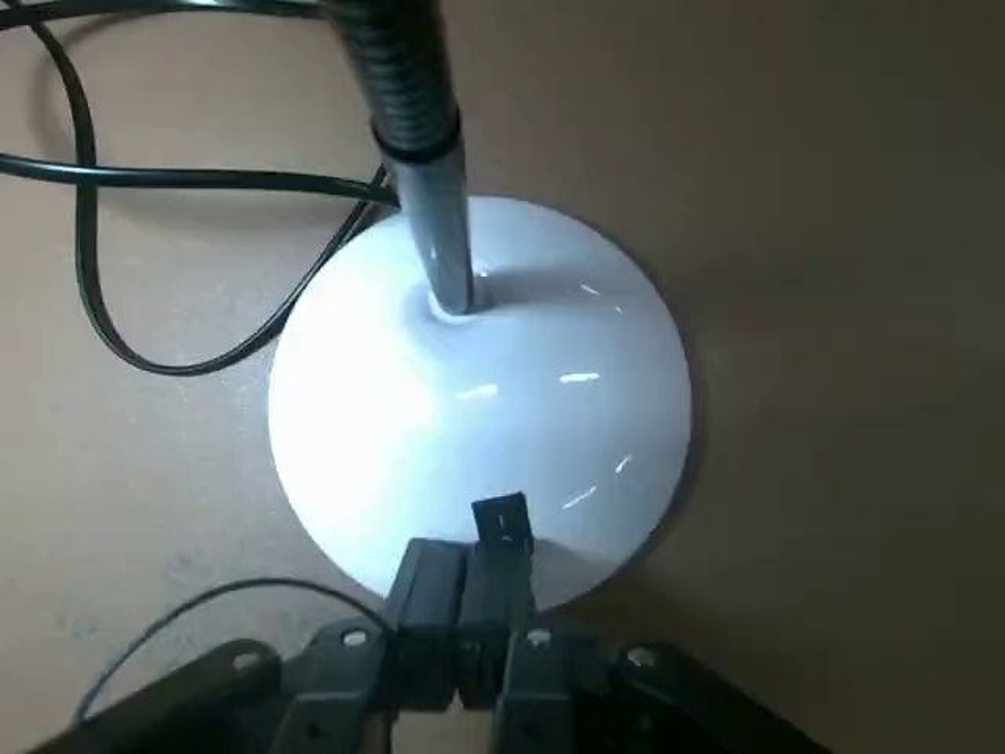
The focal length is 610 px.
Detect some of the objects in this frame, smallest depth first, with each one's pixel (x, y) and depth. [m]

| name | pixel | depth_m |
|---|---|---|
| black cable | [85, 175] | 0.158 |
| white desk lamp | [457, 352] | 0.193 |
| black cable | [82, 710] | 0.200 |

